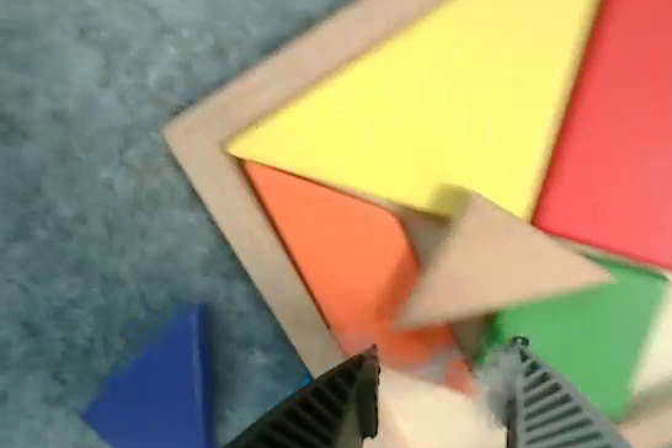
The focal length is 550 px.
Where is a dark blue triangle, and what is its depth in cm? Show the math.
Pixel: (152, 414)
Endpoints: (139, 356), (215, 436)
Apparent span = √((215 - 139)² + (436 - 356)²) = 110 px
Physical span ≈ 2.8 cm
Distance from the camera = focal length · physical span / apparent span = 550 · 2.8 / 110 = 14.0 cm
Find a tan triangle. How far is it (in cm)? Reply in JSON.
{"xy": [494, 262], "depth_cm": 11.8}
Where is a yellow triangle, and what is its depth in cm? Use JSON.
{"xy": [458, 102], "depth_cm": 11.7}
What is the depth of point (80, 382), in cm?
15.1
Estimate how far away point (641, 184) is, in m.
0.117
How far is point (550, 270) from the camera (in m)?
0.116
